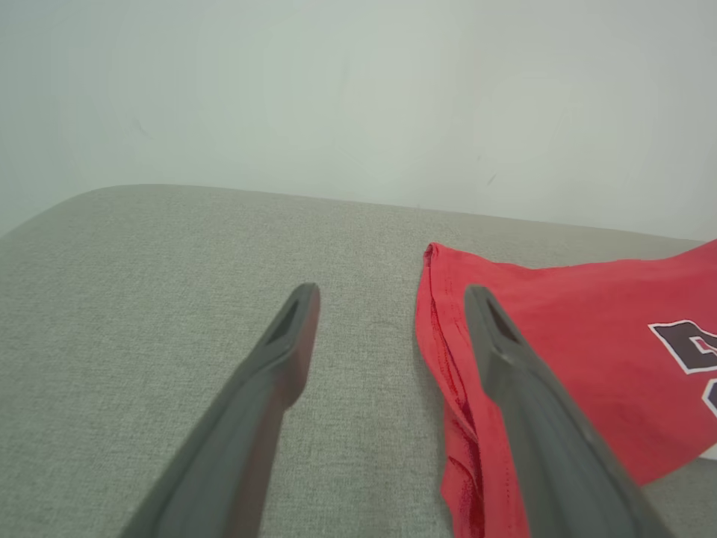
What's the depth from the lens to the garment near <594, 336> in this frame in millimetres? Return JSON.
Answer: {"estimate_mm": 238}
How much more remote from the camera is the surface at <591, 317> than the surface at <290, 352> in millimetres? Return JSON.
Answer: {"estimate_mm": 170}
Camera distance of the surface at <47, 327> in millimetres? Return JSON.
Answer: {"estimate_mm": 234}
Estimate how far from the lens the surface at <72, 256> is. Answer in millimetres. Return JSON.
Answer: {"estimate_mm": 302}
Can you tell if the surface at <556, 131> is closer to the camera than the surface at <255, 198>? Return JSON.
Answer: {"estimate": false}
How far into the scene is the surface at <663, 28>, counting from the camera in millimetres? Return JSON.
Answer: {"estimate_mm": 504}
